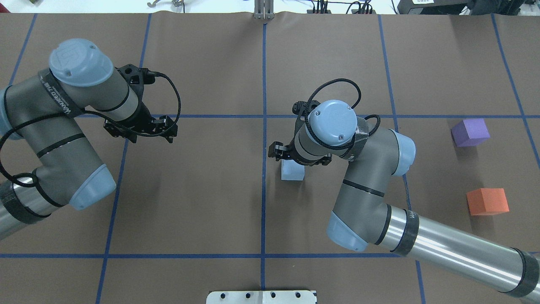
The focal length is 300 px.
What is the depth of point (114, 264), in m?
0.74
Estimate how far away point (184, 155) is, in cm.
85.3
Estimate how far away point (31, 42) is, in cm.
98.2
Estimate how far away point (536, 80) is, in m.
0.95
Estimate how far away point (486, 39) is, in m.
1.02
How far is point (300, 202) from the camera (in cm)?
80.8
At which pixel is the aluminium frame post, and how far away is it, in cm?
(263, 9), 99.1 cm
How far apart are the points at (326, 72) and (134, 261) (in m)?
0.78
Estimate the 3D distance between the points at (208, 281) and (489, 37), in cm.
119.6
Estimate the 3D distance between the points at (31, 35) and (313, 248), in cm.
113.9
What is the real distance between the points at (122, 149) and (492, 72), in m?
1.19
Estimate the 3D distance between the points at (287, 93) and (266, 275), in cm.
53.5
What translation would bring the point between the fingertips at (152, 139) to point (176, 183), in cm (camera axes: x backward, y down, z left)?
-8.0, 12.0, -3.4
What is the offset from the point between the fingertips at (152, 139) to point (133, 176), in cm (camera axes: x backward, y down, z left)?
-8.4, 10.2, 8.9
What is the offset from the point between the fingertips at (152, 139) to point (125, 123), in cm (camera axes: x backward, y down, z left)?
16.2, -2.3, -1.2
